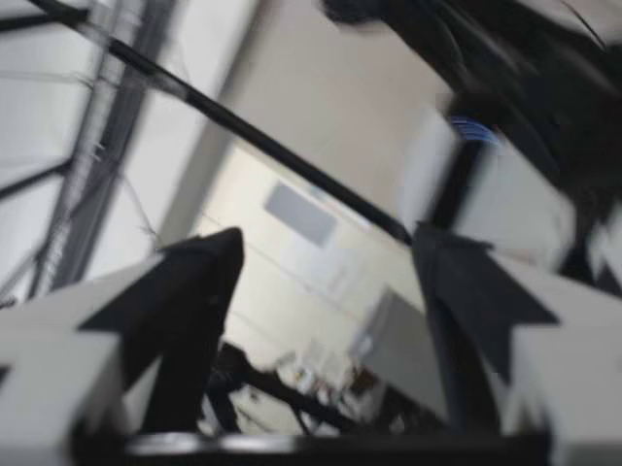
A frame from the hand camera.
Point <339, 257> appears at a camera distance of 3.14 m.
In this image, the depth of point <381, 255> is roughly 3.12 m.
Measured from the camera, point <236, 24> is 2.47 m away.
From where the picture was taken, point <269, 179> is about 3.05 m away.
